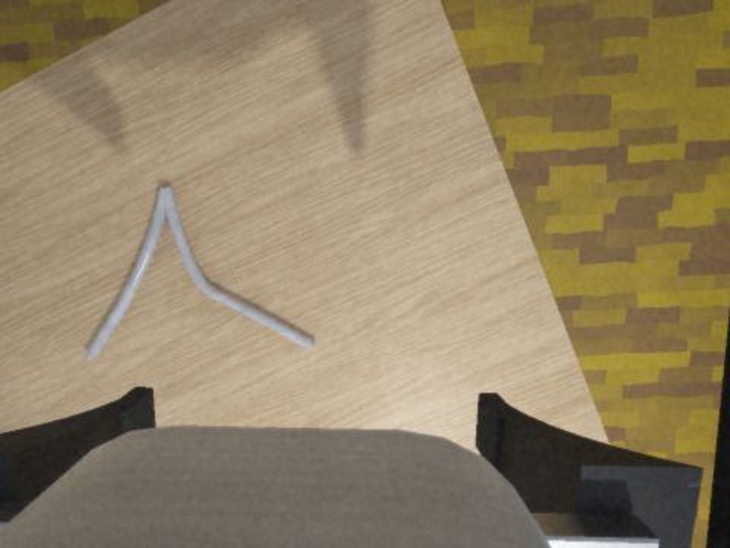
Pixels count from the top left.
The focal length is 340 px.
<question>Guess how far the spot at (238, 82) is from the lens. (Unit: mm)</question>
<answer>205</answer>
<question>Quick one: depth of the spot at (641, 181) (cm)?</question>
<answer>22.6</answer>
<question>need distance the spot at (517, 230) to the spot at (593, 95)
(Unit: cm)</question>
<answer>9.0</answer>
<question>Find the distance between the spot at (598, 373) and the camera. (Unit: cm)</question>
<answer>24.2</answer>
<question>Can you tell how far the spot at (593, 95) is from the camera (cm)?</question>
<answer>21.7</answer>
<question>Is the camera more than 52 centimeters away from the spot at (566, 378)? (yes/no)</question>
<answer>No</answer>
